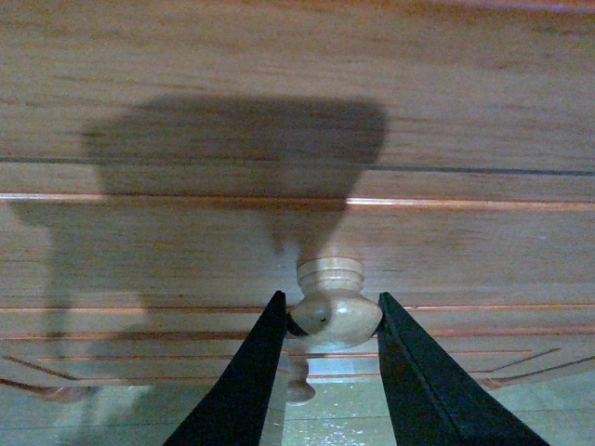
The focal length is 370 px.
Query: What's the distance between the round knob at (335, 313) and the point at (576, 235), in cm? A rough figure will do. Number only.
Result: 6
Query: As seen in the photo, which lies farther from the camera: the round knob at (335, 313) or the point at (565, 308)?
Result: point at (565, 308)
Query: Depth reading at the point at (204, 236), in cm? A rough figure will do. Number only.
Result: 8
